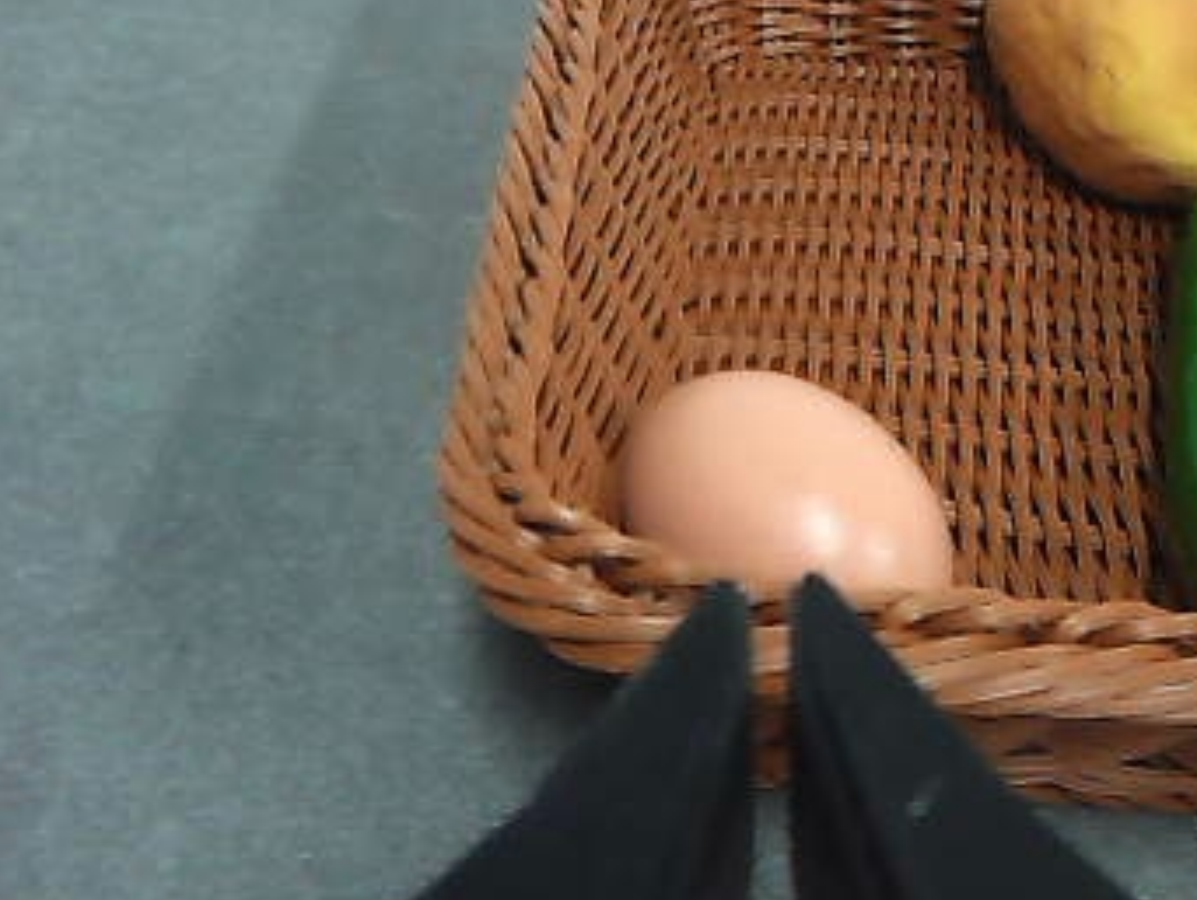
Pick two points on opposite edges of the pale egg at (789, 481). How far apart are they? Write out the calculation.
Physical span ≈ 4.8 cm
Edge pixels: (623, 476), (931, 487)
Apparent span = √((931 − 623)² + (487 − 476)²) = 308 px
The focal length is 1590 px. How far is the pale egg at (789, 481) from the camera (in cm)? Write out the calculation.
Distance = focal length × physical span ÷ apparent span = 1590 × 4.8 ÷ 308 = 24.8 cm
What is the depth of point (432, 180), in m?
0.378
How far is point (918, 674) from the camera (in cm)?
19.5
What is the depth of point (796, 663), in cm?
10.9
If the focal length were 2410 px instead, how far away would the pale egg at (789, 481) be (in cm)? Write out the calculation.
Distance = focal length × physical span ÷ apparent span = 2410 × 4.8 ÷ 308 = 37.6 cm
